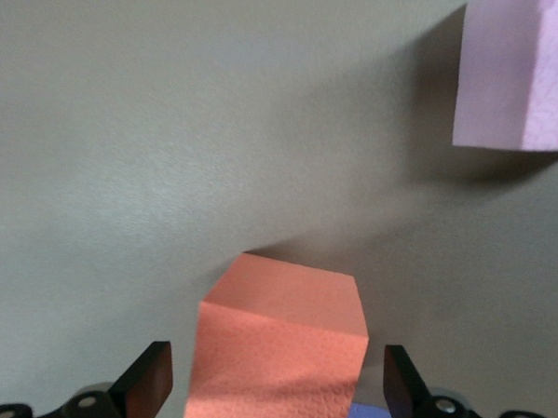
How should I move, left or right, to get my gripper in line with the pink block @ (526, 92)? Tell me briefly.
The pink block @ (526, 92) lies to the gripper's right.

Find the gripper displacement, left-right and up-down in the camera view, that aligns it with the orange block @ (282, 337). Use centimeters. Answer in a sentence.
Aligning the claw with the orange block @ (282, 337) in the gripper's frame takes 0.4 centimetres right and 2.8 centimetres up.

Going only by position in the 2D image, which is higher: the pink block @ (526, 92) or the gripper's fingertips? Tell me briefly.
In the 2D image, the pink block @ (526, 92) appears higher than the gripper's fingertips.

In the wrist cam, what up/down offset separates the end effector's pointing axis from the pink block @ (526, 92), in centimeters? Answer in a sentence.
On the wrist cam picture, the pink block @ (526, 92) is away from where the fingers aim, vertically, by 10.6 centimetres up.

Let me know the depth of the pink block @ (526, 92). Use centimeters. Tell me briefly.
The pink block @ (526, 92) sits 10.3 centimetres from the camera.

